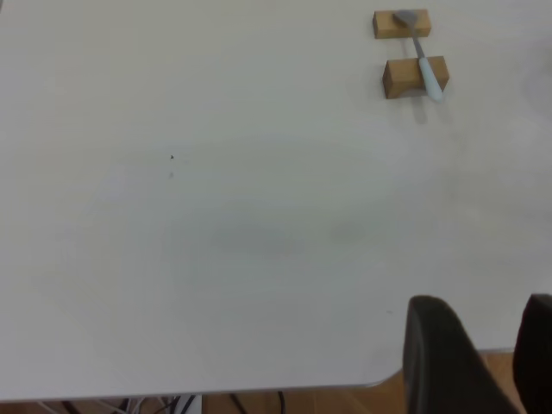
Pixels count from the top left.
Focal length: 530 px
### How far off is the surface at (304,126) from whoever took this picture? Roughly is fine.
559 mm

### How far apart, point to point, are the surface at (394,214) and the surface at (307,95)? Roughly is fine.
165 mm

### The surface at (226,40) and the surface at (394,214): which is further from the camera?
the surface at (226,40)

### If you measured straight from the surface at (304,126) to the surface at (233,72) with a ruler, what would you get? Roughly is fine.
107 mm

### What distance is there between the surface at (153,184) and the surface at (226,40)? Roughly is fine.
197 mm

